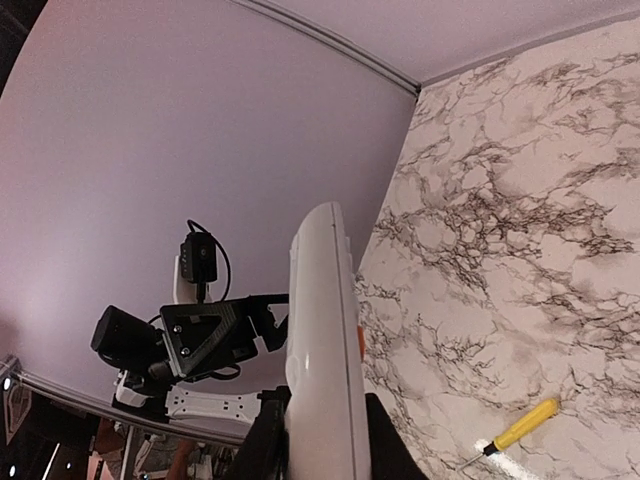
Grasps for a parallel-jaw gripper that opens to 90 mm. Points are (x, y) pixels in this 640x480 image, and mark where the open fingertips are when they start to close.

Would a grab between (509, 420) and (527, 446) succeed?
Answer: Yes

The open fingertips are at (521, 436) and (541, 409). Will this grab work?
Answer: No

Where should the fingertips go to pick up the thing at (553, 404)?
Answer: [[514, 416], [530, 445]]

